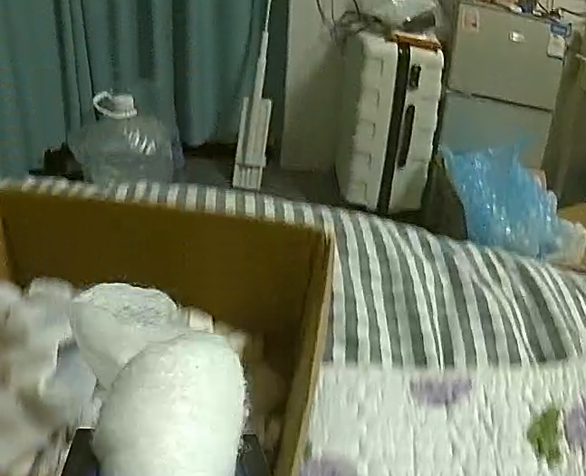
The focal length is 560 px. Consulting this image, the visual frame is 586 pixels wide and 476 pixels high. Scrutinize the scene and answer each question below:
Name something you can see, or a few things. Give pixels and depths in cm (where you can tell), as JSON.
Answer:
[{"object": "box", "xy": [303, 330]}, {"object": "water jug", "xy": [122, 145]}, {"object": "white foam wad", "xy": [172, 430], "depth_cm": 10.0}, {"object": "suitcase", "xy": [385, 122], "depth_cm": 174.8}]

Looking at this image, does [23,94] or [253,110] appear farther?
[253,110]

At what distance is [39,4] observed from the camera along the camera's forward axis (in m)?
1.783

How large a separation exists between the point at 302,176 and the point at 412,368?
5.980 feet

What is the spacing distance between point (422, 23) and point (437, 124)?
1.075 feet

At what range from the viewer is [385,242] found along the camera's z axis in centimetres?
50.1

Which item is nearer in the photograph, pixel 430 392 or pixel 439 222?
pixel 430 392

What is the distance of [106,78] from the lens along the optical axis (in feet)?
6.887

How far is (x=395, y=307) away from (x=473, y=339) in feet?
0.223

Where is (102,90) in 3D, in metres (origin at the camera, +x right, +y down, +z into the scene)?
(-0.741, -0.611, 2.117)

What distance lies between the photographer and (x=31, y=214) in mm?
329

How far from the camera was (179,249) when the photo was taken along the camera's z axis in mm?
338

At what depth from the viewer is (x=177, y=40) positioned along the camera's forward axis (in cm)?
205.3

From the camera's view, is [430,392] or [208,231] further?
[430,392]

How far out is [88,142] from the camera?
5.066 ft

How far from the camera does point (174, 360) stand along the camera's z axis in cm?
11.1

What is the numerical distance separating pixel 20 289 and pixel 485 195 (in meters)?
1.351

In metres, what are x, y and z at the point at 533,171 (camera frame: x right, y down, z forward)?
(0.840, -0.242, 1.798)
